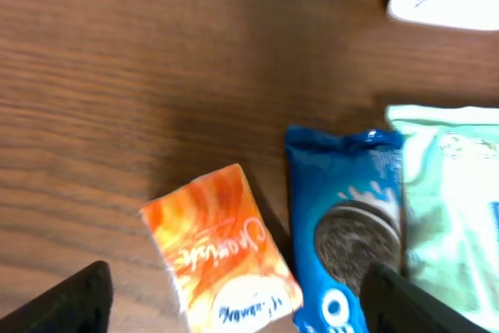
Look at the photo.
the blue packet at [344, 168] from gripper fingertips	0.092m
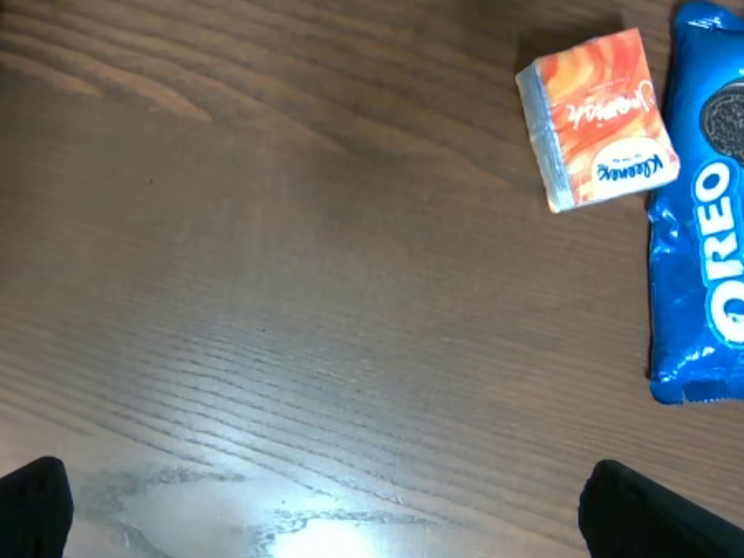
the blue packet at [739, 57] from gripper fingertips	0.284m
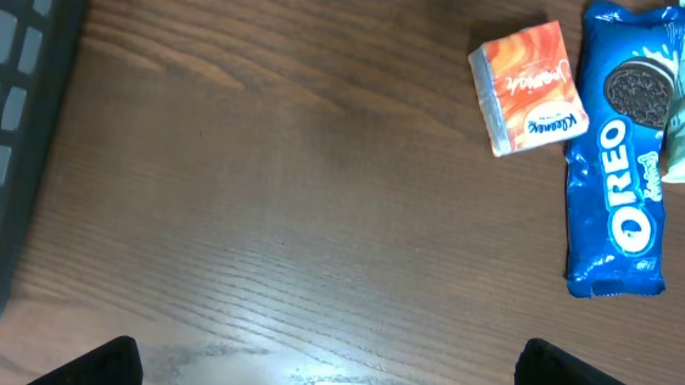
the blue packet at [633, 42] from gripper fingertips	0.284m
